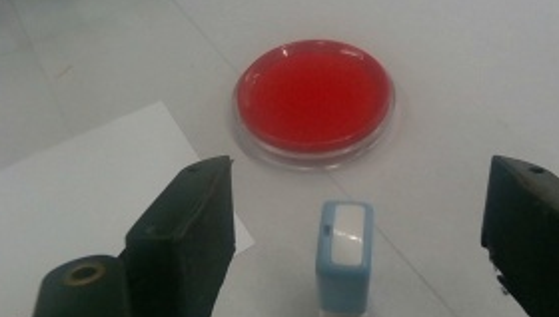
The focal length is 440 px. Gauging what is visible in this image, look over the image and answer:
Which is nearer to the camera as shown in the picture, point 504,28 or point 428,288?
point 428,288

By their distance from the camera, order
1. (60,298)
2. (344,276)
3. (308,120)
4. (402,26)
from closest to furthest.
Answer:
(60,298) → (344,276) → (308,120) → (402,26)

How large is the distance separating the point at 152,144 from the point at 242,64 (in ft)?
0.23

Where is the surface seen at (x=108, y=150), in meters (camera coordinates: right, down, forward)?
(-0.084, -0.004, 0.225)

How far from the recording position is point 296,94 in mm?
216

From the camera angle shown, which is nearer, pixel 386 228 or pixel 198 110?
pixel 386 228

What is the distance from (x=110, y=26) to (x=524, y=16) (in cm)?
26.0

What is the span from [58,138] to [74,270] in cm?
18.6

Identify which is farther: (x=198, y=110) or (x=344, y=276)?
(x=198, y=110)

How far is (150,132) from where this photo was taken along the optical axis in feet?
0.75

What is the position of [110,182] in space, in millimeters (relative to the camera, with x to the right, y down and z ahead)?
(-79, 11, 212)

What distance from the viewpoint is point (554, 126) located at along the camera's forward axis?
0.20 m

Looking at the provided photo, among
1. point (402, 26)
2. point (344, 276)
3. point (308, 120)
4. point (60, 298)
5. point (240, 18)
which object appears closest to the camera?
point (60, 298)

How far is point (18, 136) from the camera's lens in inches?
9.38

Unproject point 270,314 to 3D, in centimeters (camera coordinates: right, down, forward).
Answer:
(-0.3, 5.9, 16.5)

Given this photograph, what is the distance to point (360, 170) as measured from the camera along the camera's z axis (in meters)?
0.20

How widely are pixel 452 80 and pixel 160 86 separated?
6.33 inches

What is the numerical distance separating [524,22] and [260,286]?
0.22 meters

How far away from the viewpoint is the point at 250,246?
0.601 ft

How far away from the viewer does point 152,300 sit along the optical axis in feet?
0.23

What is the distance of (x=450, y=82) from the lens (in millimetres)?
226

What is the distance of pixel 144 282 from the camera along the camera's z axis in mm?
70

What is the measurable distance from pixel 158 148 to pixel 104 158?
0.086ft
